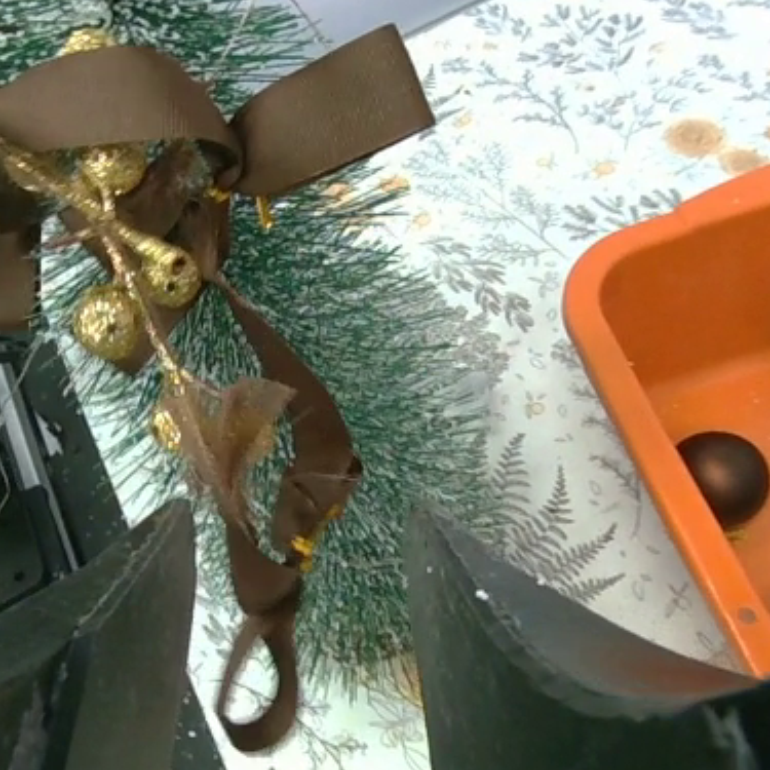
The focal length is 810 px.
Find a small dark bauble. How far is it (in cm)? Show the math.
Location: (732, 471)
Opposite edges: (709, 432), (755, 515)
Apparent size = sqrt((755 - 709)**2 + (515 - 432)**2) = 95 px
Actual size ~ 4.3 cm
Depth = focal length * actual size / apparent size = 810 * 4.3 / 95 = 36.7 cm
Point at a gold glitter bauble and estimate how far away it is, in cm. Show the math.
Location: (105, 321)
Opposite edges: (107, 284), (107, 358)
Apparent size = 358 - 284 = 74 px
Actual size ~ 1.6 cm
Depth = focal length * actual size / apparent size = 810 * 1.6 / 74 = 17.5 cm
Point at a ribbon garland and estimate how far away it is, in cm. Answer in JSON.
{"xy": [358, 99], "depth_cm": 15.1}
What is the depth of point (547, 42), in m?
0.65
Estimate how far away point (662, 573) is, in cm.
39.9
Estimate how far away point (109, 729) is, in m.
0.08
